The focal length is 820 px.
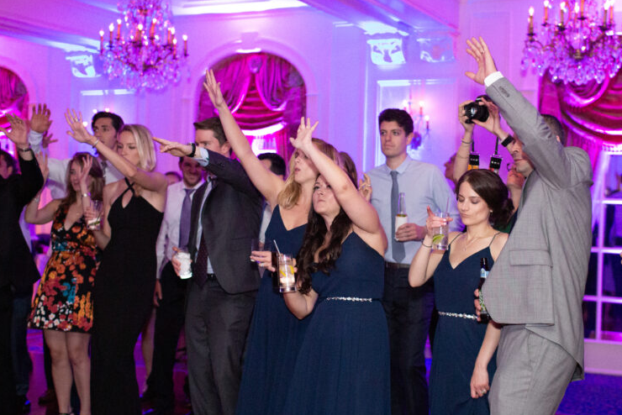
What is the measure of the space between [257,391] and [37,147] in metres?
2.13

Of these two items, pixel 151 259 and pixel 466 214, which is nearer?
pixel 466 214

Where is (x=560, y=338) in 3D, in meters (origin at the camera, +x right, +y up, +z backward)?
(0.86, -0.45, -2.82)

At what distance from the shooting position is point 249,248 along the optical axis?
13.5 feet

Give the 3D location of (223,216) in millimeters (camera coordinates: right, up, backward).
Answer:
(-444, -45, -4129)

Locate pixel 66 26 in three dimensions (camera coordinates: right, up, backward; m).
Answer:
(-2.83, 2.10, -9.49)

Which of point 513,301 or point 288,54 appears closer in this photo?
point 513,301

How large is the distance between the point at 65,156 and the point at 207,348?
6946 millimetres

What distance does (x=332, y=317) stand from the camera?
10.6 ft

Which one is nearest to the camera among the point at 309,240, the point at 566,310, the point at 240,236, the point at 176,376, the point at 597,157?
the point at 566,310

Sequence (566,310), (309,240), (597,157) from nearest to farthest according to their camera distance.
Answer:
(566,310) → (309,240) → (597,157)

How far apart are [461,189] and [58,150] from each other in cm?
827

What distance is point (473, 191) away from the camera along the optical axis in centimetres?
345

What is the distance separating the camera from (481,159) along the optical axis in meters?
8.36

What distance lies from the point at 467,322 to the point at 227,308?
125 cm

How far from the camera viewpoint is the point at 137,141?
440 cm

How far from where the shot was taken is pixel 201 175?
605cm

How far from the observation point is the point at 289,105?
9857mm

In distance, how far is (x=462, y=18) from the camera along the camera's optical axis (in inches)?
338

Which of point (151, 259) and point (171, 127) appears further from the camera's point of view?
point (171, 127)

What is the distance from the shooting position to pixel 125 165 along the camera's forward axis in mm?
4144

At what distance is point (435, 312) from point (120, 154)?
231 cm

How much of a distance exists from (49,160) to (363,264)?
3212mm
